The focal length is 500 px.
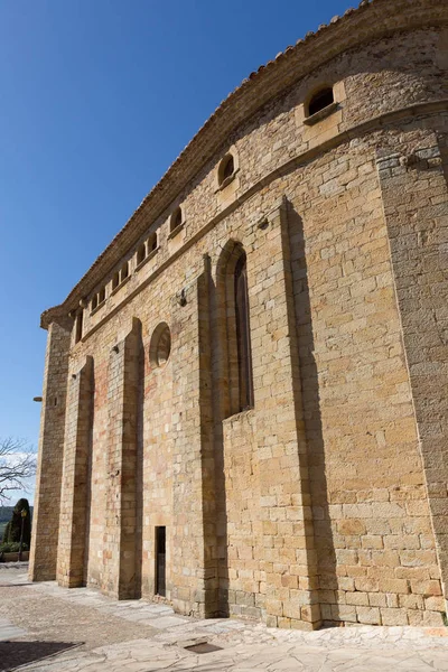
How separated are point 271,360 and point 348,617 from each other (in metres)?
3.69

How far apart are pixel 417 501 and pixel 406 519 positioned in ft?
0.88

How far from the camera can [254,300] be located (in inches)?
342

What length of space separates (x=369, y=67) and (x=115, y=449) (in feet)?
31.9

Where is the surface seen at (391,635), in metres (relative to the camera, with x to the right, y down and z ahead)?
(1.94, 3.46, 5.83)

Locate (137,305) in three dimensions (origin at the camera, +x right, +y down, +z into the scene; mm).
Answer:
(-2325, -825, 13500)

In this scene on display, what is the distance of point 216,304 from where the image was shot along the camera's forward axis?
9.96m

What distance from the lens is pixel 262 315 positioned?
845 cm

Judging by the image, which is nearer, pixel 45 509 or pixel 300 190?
pixel 300 190

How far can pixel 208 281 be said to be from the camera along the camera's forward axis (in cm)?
1028

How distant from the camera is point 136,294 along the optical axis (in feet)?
44.7

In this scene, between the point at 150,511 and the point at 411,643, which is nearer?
the point at 411,643

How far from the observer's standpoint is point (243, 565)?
26.8 ft

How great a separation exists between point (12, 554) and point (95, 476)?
14.6 meters

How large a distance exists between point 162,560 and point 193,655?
186 inches

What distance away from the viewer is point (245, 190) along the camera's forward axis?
9.52m

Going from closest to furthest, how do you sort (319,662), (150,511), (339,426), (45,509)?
(319,662) < (339,426) < (150,511) < (45,509)

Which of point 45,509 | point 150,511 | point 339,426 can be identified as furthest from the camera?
point 45,509

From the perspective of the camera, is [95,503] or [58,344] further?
[58,344]

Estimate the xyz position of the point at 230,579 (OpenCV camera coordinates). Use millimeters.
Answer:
(102, 4032, 8344)

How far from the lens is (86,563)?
14.2 meters

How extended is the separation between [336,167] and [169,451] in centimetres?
653

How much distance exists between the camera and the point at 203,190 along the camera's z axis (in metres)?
11.0
